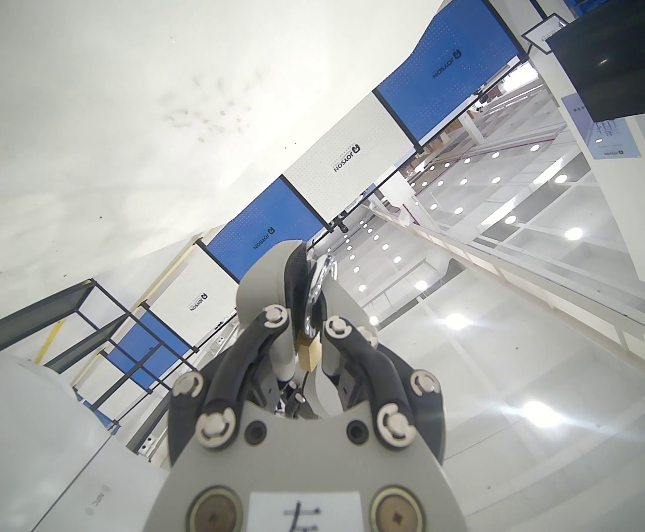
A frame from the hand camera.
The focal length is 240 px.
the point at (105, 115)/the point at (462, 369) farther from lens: the point at (462, 369)
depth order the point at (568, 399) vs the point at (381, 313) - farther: the point at (381, 313)
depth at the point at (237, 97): 0.19 m
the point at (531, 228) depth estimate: 7.48 m
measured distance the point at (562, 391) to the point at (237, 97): 8.54 m
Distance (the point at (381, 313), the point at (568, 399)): 5.98 m
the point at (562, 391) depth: 5.30 m
